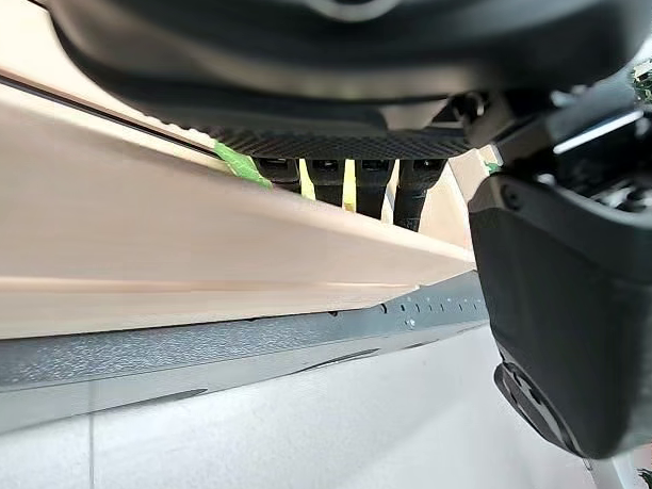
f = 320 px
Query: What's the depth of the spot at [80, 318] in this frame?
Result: The depth is 0.139 m.
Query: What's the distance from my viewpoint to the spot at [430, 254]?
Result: The camera is 0.153 m from the spot at [430, 254].
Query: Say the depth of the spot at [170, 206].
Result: Close to 0.081 m.
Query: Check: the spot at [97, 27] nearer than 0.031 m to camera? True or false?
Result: false
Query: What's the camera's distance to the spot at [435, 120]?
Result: The spot at [435, 120] sits about 0.064 m away.
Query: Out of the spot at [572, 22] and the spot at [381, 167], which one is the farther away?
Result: It would be the spot at [381, 167].
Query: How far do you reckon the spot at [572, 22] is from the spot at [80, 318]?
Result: Just about 0.175 m.
